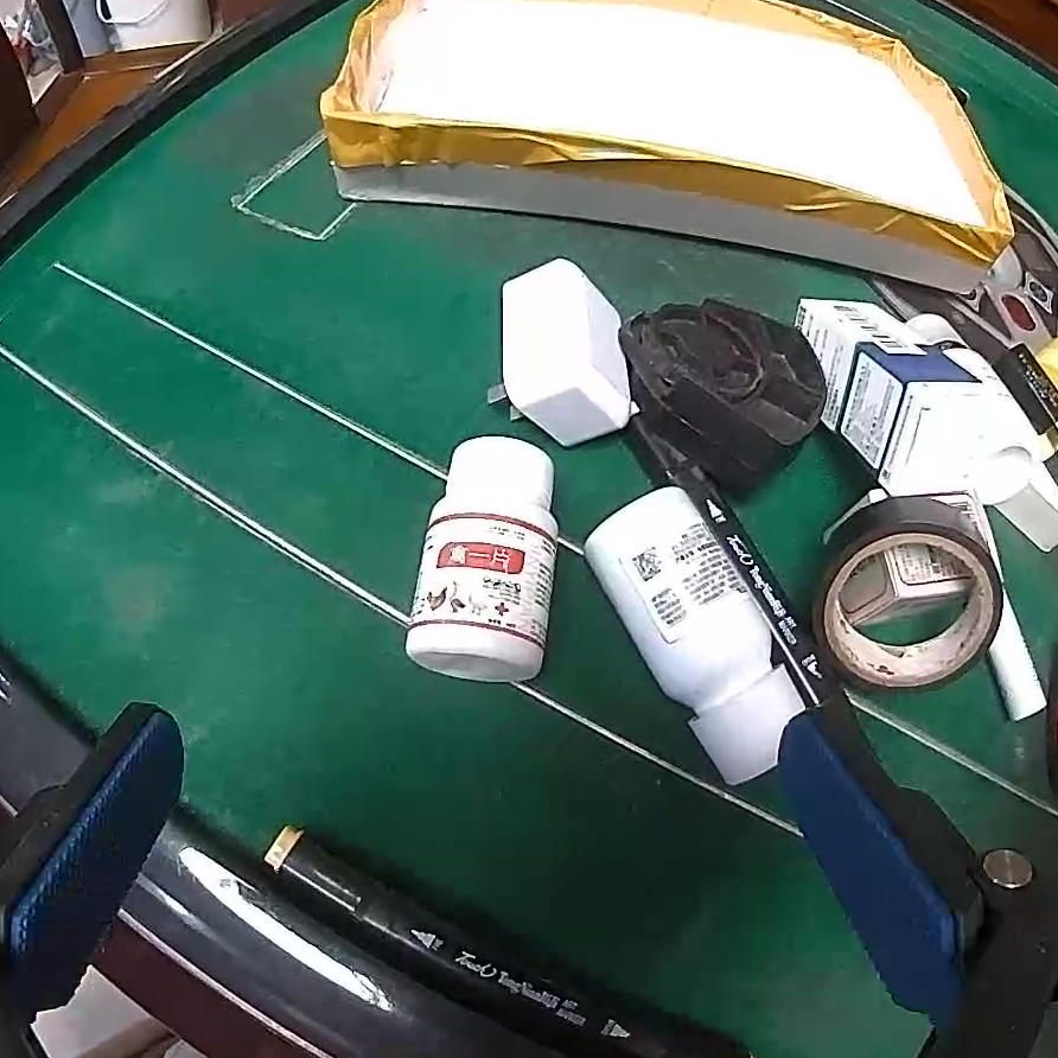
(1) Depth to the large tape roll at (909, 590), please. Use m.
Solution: approximately 0.18 m
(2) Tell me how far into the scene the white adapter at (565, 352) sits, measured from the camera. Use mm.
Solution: approximately 202 mm
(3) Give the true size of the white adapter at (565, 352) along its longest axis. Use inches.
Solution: approximately 2 in
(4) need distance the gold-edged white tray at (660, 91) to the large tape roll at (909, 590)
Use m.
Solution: approximately 0.27 m
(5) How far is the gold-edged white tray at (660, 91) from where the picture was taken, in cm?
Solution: approximately 32 cm
